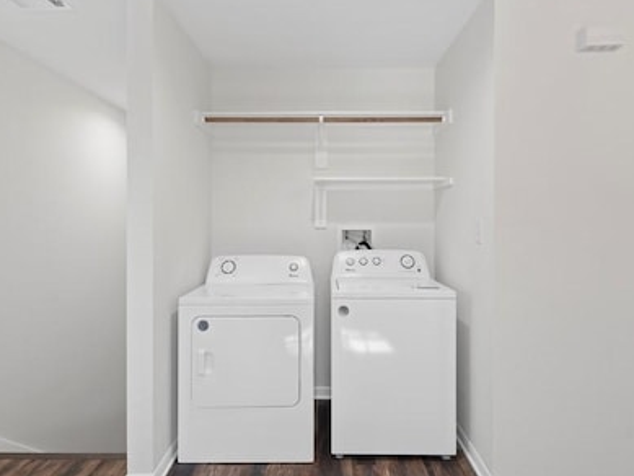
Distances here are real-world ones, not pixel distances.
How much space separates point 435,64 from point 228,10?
1.54 m

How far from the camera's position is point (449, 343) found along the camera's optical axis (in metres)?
2.81

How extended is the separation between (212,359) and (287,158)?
156 cm

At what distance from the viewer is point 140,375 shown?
2.53m

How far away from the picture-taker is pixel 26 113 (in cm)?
368

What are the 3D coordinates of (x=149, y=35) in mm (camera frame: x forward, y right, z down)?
(2483, -763, -924)

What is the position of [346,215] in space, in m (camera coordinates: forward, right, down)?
(3.80, 0.20, -0.15)

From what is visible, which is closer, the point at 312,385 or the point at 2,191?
the point at 312,385

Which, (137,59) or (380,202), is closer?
(137,59)

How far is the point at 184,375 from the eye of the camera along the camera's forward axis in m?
2.78

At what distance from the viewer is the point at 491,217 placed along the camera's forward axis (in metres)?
2.47

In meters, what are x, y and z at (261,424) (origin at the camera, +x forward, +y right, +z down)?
(2.79, -0.28, 0.94)

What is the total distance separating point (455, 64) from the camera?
10.4ft

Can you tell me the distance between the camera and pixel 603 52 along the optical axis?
2.40 m

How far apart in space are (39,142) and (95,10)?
57.5 inches

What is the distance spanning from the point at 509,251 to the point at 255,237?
72.9 inches

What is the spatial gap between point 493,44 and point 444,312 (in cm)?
130

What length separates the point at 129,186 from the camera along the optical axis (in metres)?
2.50

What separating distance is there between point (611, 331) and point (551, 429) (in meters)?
0.51

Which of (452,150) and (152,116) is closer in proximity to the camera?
(152,116)

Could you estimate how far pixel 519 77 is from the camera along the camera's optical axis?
7.93 feet
